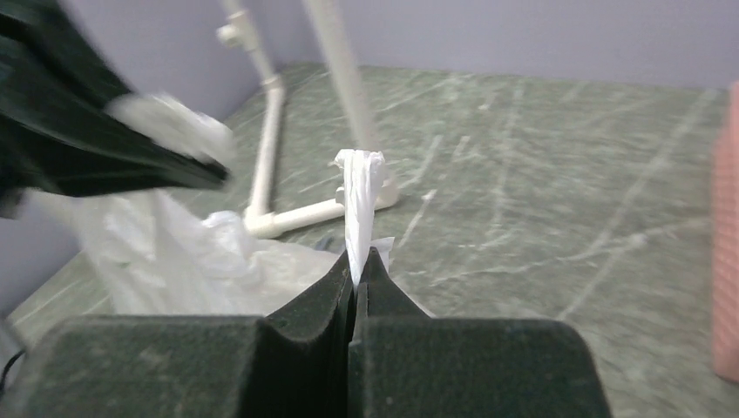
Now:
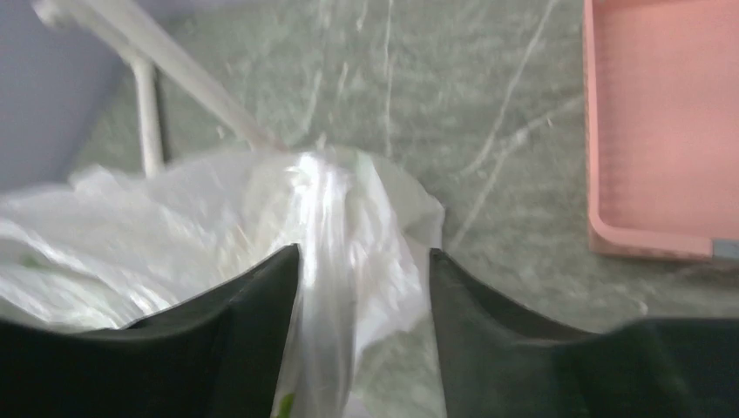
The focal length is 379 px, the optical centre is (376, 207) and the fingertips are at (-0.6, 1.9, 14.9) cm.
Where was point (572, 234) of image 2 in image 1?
[691, 349]
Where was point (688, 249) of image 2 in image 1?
out of view
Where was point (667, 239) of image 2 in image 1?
out of view
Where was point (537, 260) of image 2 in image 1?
[648, 365]
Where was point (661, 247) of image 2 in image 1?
out of view
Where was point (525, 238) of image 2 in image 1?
[635, 338]
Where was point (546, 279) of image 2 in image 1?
[658, 388]
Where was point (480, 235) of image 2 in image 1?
[584, 322]
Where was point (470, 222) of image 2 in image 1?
[574, 306]
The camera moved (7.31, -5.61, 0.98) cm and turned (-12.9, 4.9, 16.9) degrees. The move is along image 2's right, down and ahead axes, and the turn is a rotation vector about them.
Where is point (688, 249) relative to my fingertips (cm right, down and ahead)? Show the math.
Match in image 1: out of view, so can't triangulate
Depth by eye: about 22.6 cm
Right of the camera: about 18.9 cm
Down from the camera: about 2.6 cm
Offset = (right, down, depth) - fingertips = (18.9, 2.6, 22.6) - (-0.6, 1.9, 14.9) = (19.5, 0.7, 7.7) cm
Between the fingers? no
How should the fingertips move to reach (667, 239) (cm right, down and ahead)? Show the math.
Match in image 1: out of view, so can't triangulate
Depth by eye: about 23.2 cm
Right of the camera: about 18.1 cm
Down from the camera: about 2.0 cm
Offset = (right, down, depth) - fingertips = (18.1, 2.0, 23.2) - (-0.6, 1.9, 14.9) = (18.7, 0.1, 8.3) cm
Between the fingers? no
